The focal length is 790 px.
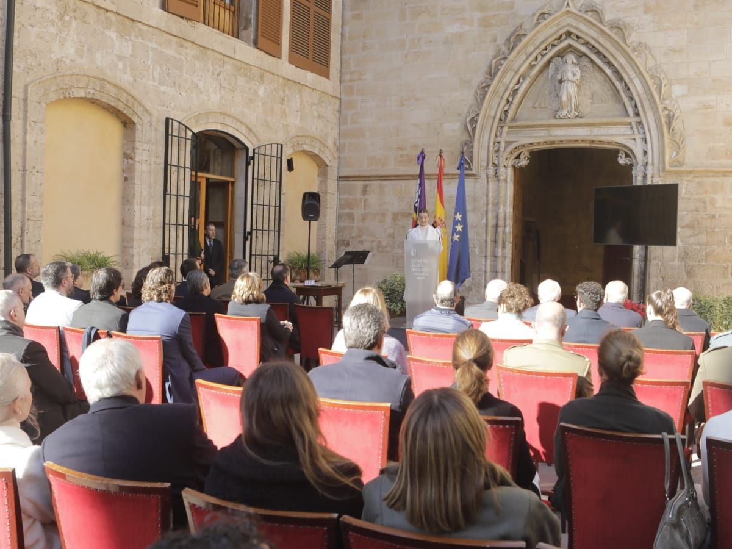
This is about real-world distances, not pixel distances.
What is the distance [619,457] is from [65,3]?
784 centimetres

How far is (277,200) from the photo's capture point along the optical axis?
1175 cm

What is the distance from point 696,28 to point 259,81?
6.09 metres

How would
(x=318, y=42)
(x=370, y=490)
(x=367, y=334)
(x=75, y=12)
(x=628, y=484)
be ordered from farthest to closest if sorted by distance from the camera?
(x=318, y=42) > (x=75, y=12) > (x=367, y=334) > (x=628, y=484) > (x=370, y=490)

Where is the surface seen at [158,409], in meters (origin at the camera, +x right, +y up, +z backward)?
(-0.65, -0.42, -2.45)

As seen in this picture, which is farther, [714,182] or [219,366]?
[714,182]

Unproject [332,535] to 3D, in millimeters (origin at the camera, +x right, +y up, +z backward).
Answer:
(-77, -598, -1797)

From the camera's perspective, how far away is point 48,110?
8.45m

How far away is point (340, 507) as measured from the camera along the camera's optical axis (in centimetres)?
201

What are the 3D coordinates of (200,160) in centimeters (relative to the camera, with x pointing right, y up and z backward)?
(-232, 160, -1102)

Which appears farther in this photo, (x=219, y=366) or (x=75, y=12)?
(x=75, y=12)

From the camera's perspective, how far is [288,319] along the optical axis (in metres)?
6.57

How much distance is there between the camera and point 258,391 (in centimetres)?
207

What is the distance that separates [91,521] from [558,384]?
2169 mm

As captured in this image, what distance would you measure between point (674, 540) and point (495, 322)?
291 centimetres

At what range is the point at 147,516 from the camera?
2.00m

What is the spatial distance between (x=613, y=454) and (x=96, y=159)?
791 centimetres

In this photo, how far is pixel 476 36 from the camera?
12102 millimetres

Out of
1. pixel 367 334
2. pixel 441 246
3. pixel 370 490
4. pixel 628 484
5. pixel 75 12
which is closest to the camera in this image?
pixel 370 490

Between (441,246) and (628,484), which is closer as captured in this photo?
(628,484)

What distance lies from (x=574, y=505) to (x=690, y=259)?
9113 mm

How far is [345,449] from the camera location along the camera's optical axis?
284cm

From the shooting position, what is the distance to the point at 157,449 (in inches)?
95.0
